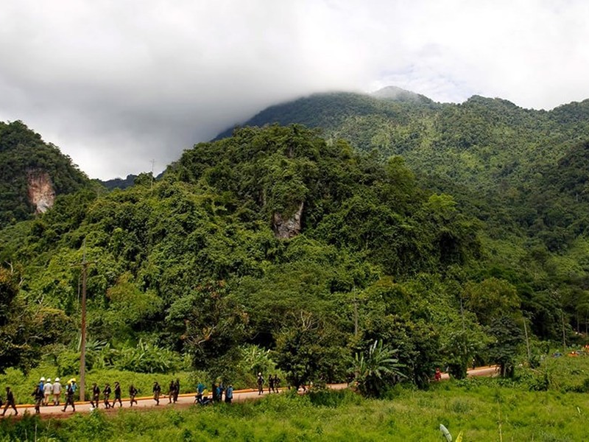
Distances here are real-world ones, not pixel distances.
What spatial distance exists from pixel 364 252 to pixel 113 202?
28769 mm

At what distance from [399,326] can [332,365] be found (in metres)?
7.78

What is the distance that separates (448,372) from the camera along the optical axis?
37.3 meters

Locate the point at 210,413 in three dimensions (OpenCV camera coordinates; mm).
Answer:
(-3443, 7864, 19779)

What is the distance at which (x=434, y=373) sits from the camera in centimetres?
3234

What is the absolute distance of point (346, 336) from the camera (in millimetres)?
30768

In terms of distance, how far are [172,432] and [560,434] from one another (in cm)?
1545

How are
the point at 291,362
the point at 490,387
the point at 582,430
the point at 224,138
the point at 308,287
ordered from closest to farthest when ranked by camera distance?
the point at 582,430 < the point at 291,362 < the point at 490,387 < the point at 308,287 < the point at 224,138

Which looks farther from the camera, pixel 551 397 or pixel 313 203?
pixel 313 203

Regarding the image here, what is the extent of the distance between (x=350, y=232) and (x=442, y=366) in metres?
22.6

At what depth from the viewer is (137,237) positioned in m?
51.3

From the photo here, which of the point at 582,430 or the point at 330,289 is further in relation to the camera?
the point at 330,289

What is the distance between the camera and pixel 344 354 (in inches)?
1027

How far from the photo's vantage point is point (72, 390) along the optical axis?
19102mm

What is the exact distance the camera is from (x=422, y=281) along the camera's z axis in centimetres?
5386

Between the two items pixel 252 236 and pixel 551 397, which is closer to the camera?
pixel 551 397

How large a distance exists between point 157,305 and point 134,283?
16.2 feet

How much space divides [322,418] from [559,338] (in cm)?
5620

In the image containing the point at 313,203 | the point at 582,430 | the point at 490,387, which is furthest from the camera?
the point at 313,203

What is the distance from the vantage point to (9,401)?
17.3 meters

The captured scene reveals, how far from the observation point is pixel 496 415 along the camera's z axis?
22813 mm

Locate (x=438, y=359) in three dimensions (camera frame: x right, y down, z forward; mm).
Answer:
(9496, 9156, 32095)

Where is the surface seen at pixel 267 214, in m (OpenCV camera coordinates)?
(-3.03, -0.70, 54.66)
